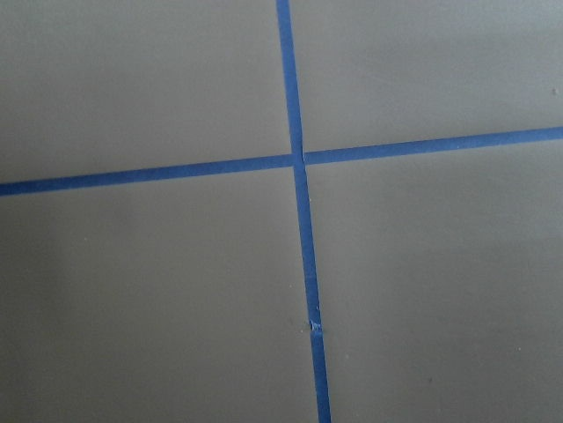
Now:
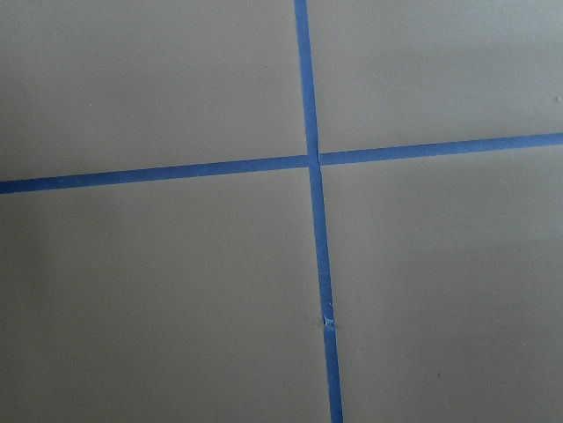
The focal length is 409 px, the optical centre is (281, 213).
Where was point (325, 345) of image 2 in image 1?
[313, 349]
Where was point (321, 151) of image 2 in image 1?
[306, 150]
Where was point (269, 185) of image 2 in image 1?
[253, 186]
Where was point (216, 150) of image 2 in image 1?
[198, 150]
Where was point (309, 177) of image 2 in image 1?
[293, 177]
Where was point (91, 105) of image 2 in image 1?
[68, 106]
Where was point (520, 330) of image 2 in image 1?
[516, 333]
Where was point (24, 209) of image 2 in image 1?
[4, 213]
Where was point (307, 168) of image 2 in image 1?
[292, 168]
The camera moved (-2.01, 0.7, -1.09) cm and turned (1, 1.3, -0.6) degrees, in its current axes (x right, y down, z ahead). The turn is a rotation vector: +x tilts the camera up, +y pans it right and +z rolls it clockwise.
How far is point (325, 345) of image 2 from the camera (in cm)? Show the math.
Same point in image 1: (313, 349)
Lens distortion: small
Corrected for the turn = (313, 349) rotated by (-1, -1.3, 0.6) degrees = (302, 357)
Disparity in x = 302 - 325 = -23 px
Pixels from centre = 302 - 281 = 21 px
Depth = (focal length · move right - pixels from centre · move ahead) / disparity = (409 · (-2.01) - 21 · (-1.09)) / (-23) = (-822.09 - (-22.89)) / (-23) = -799.2 / (-23) = 34.7 cm
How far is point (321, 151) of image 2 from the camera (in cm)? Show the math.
Same point in image 1: (306, 150)
Lens distortion: small
Corrected for the turn = (306, 150) rotated by (-1, -1.3, 0.6) degrees = (297, 158)
Disparity in x = 297 - 321 = -24 px
Pixels from centre = 297 - 281 = 16 px
Depth = (focal length · move right - pixels from centre · move ahead) / disparity = (409 · (-2.01) - 16 · (-1.09)) / (-24) = (-822.09 - (-17.44)) / (-24) = -804.65 / (-24) = 33.5 cm
